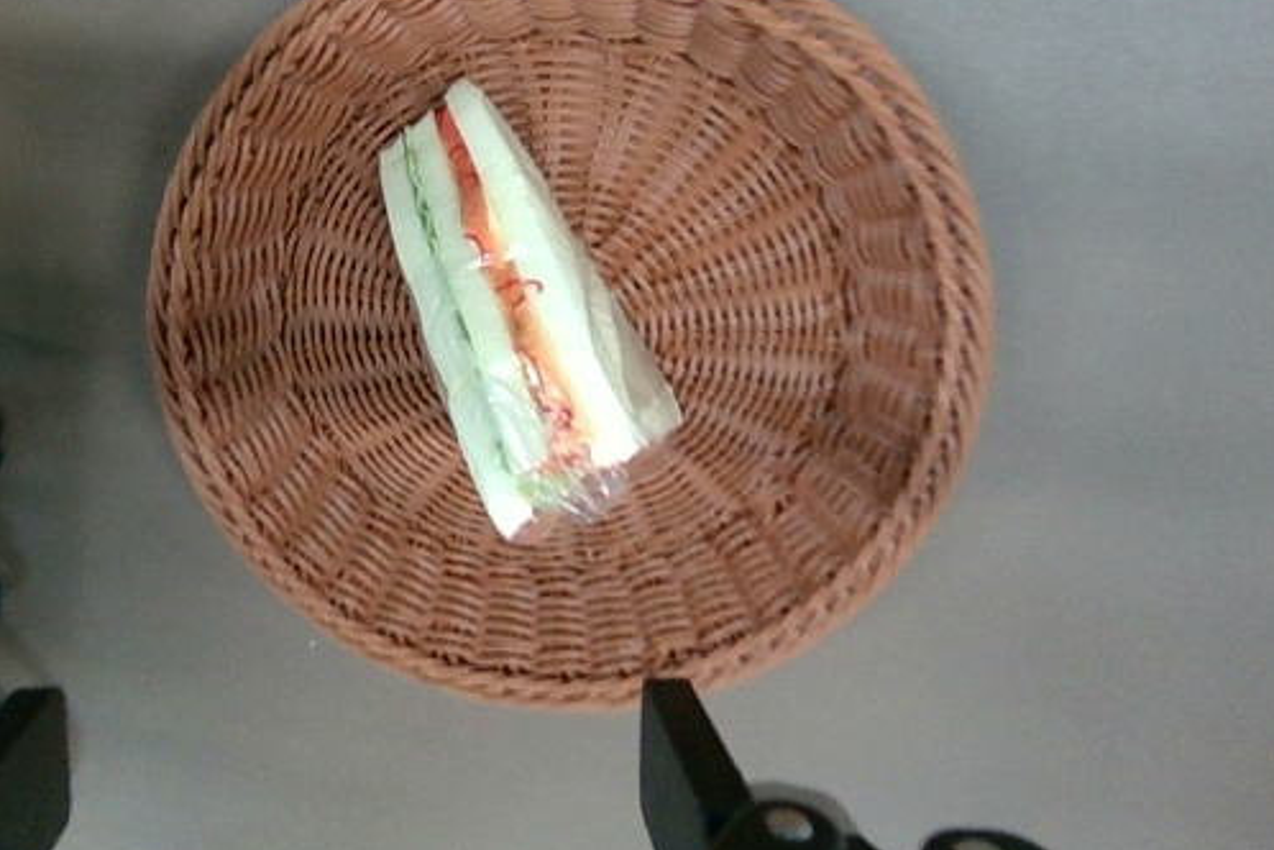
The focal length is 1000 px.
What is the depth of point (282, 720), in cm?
47.9
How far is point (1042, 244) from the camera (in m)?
0.37
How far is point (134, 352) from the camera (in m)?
0.42
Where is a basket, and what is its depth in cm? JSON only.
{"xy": [753, 170], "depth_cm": 36.0}
